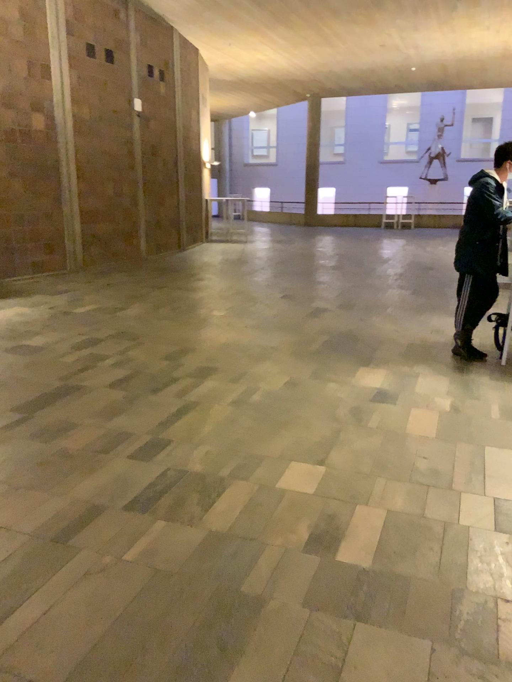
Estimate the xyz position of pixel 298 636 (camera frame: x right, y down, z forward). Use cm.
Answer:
(14, 100, 188)

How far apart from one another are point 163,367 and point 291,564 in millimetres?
2548

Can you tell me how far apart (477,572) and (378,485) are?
71cm

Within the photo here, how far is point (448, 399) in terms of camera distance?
3.97 metres

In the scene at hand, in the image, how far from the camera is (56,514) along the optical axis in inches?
101

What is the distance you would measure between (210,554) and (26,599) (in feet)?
2.28

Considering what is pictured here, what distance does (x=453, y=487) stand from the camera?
111 inches

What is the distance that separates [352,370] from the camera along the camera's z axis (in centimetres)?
448

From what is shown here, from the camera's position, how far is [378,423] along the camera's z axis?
11.7 feet

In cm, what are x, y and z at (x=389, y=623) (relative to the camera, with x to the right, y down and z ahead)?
(46, 99, 193)

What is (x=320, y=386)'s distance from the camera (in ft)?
13.7

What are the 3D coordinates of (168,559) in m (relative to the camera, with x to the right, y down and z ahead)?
(-0.35, 0.90, 2.27)

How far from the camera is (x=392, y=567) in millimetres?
2217

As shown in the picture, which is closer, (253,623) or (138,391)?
(253,623)

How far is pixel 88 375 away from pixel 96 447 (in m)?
1.22

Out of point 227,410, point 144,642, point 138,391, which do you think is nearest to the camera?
point 144,642

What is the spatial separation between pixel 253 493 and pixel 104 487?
74cm

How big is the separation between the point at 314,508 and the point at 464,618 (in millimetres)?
823

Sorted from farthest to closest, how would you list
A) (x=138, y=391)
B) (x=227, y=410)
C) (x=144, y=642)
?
(x=138, y=391), (x=227, y=410), (x=144, y=642)

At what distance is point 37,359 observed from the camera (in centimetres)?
466

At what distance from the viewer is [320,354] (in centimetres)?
484

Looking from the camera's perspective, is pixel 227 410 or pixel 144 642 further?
pixel 227 410
